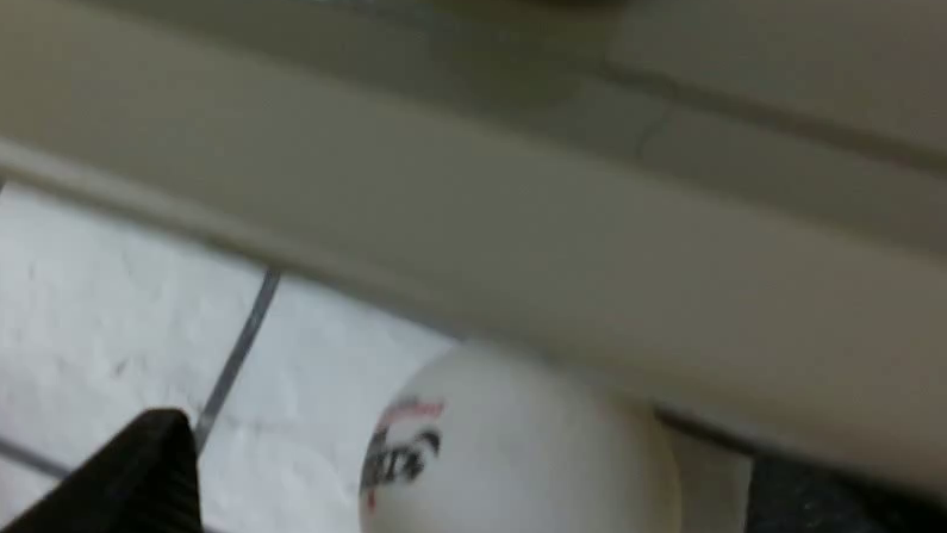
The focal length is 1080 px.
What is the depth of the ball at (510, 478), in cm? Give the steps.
Physical span ≈ 3.8 cm
Edges: (362, 478), (677, 478)
Span in the image = 677 - 362 = 315 px
Distance = focal length · physical span / span in the image = 1080 · 3.8 / 315 = 13.0 cm
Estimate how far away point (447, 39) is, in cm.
17.9
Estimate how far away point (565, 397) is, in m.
0.127
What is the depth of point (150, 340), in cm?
16.4
